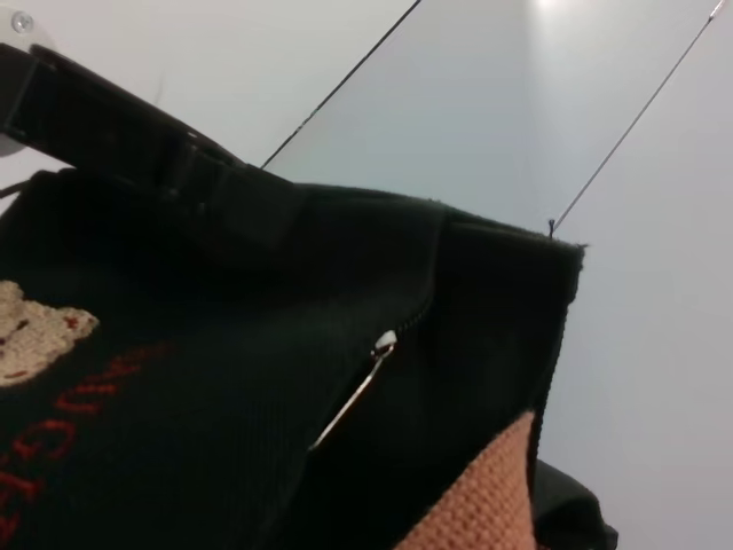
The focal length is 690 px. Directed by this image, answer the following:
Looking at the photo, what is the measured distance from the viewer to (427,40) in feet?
3.021

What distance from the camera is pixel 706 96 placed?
730 mm

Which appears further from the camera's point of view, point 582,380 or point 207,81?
point 207,81

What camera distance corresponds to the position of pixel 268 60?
864mm

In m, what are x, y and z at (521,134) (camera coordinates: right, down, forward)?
(0.166, -0.160, 0.781)

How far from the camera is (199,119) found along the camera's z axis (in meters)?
0.832

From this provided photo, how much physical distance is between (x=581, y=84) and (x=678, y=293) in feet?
0.963

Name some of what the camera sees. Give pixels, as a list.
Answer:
- zipper (386, 340)

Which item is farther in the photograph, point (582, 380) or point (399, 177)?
point (399, 177)

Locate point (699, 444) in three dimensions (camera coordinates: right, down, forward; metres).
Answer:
(0.251, 0.129, 0.541)

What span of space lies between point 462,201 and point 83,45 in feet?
1.392

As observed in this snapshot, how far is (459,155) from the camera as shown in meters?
0.797

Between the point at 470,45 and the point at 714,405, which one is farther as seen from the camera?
the point at 470,45

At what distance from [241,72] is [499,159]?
0.331 metres

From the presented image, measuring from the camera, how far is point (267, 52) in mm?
858

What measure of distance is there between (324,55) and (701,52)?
450 mm

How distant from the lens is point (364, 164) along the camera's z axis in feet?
2.774

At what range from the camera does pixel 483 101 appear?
0.829 meters
